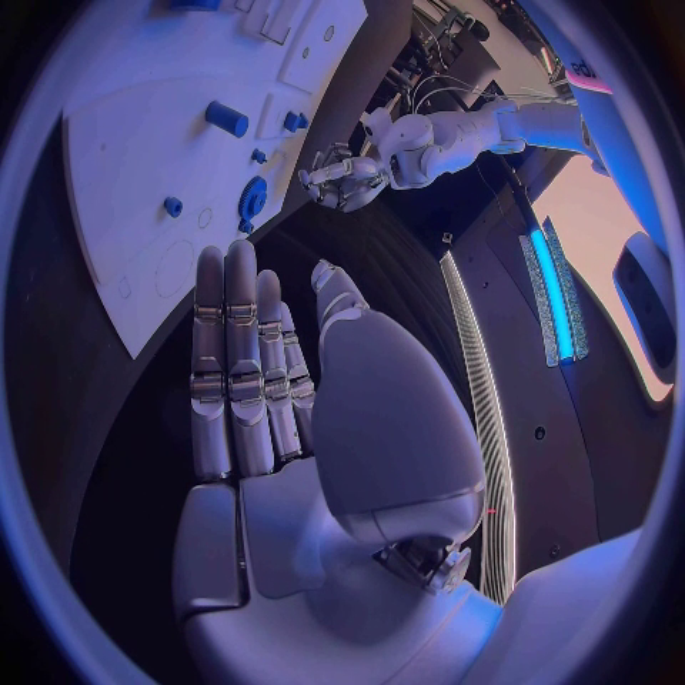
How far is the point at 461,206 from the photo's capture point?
2492 millimetres

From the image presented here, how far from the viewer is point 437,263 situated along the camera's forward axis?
9.891 ft

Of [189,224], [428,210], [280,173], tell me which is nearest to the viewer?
[189,224]

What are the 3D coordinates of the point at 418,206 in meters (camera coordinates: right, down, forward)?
(1.288, -1.723, 2.598)

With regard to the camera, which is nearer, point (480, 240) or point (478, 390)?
point (478, 390)

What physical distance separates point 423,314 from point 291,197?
147.6cm

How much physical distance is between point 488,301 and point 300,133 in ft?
8.390

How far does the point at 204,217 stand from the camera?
18.4 cm

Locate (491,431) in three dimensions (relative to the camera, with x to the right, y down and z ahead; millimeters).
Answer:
(1452, 678, 1389)

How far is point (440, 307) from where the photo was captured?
206.1 centimetres

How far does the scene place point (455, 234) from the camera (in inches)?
109.40

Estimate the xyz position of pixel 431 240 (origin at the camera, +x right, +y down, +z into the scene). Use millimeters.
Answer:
(1613, -1393, 2889)

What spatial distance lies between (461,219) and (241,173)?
11.878 feet

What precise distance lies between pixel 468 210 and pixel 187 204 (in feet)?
12.319

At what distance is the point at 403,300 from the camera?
1.468 metres

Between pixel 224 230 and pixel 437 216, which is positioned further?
pixel 437 216

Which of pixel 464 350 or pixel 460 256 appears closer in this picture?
pixel 464 350

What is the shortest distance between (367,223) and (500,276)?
179.8 cm

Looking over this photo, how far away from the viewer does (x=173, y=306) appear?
0.206m

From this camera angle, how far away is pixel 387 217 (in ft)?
7.258

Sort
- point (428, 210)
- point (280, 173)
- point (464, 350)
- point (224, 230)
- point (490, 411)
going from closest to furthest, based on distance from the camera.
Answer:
point (224, 230)
point (280, 173)
point (490, 411)
point (464, 350)
point (428, 210)

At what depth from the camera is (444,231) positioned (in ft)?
9.126

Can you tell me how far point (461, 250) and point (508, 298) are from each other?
1.291 m
